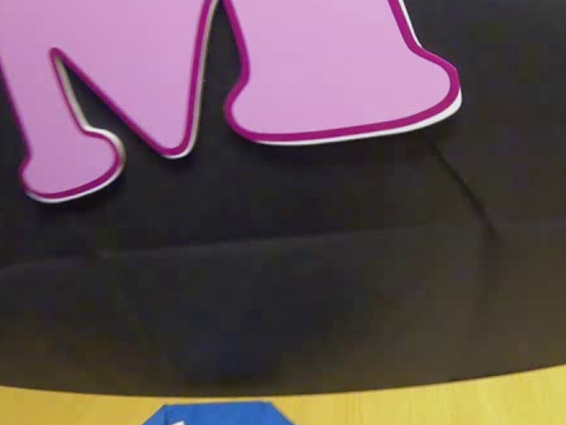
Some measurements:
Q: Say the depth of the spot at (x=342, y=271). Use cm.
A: roughly 32.6 cm
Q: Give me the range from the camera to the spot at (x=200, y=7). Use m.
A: roughly 0.235 m
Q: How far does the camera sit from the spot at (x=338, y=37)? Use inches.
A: roughly 9.3 in
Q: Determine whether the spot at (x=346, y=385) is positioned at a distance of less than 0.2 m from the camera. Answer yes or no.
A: no
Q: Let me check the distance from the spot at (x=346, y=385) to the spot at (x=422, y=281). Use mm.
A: roughly 174 mm
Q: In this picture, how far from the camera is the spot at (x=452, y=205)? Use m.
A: roughly 0.285 m
